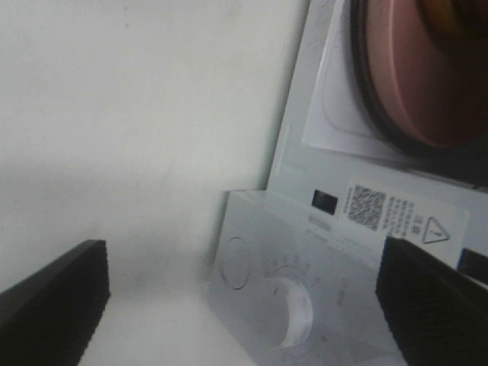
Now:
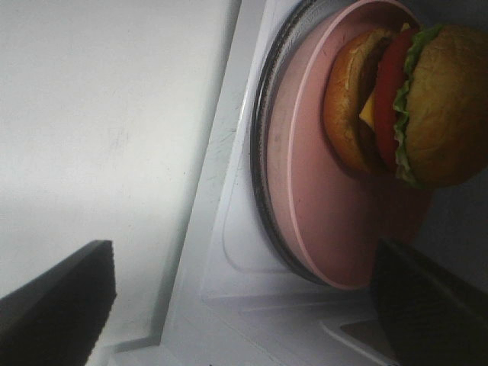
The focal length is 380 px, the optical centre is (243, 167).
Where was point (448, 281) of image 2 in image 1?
on the gripper
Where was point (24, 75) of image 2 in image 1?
out of view
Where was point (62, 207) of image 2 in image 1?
[193, 67]
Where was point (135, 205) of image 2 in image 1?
[246, 71]
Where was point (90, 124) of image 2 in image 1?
out of view
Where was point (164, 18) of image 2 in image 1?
out of view
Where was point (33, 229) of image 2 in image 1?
[173, 83]
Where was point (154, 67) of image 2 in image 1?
out of view
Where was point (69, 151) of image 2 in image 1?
[195, 17]
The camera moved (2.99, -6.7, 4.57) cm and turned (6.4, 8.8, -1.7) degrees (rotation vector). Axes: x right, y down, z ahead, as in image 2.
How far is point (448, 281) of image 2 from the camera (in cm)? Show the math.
In image 1: it moves with the camera, so can't triangulate
Depth by eye: about 9.0 cm
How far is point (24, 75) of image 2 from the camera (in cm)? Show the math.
In image 1: out of view, so can't triangulate
Depth by eye: about 20.6 cm
